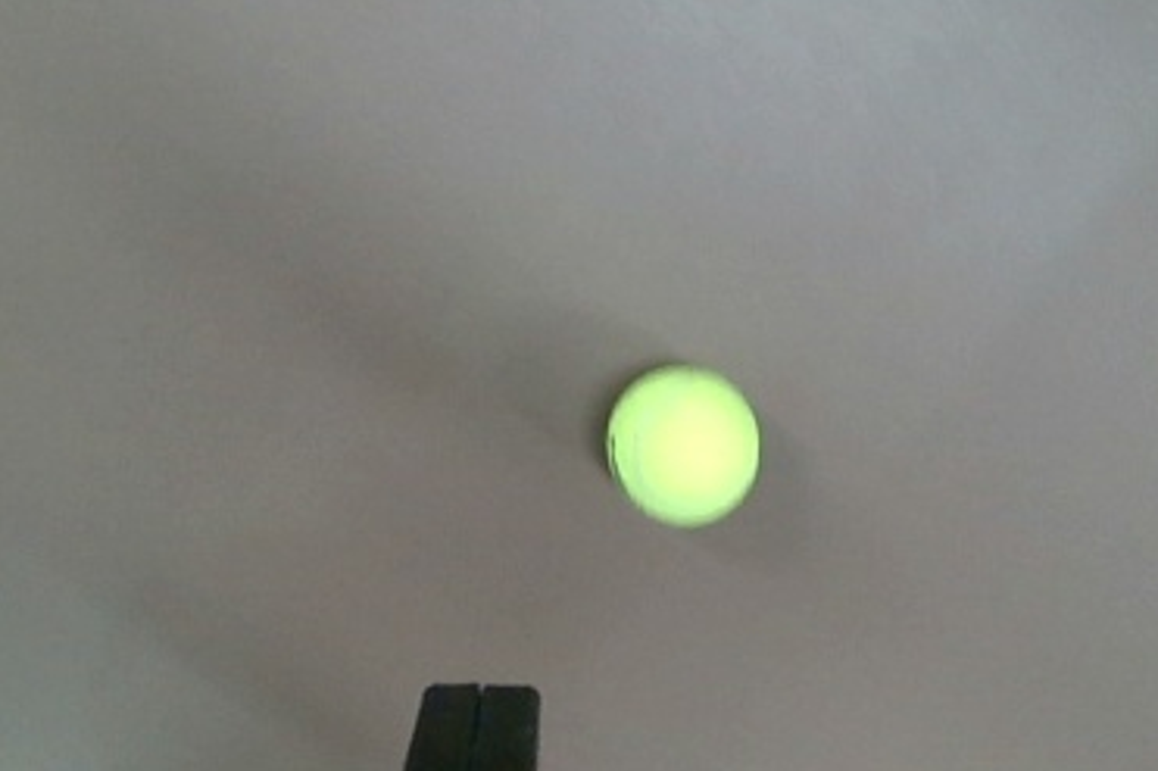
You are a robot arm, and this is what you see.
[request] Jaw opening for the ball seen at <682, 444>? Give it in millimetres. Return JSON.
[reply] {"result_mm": 68}
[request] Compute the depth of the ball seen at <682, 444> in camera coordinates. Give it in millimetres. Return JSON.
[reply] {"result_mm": 478}
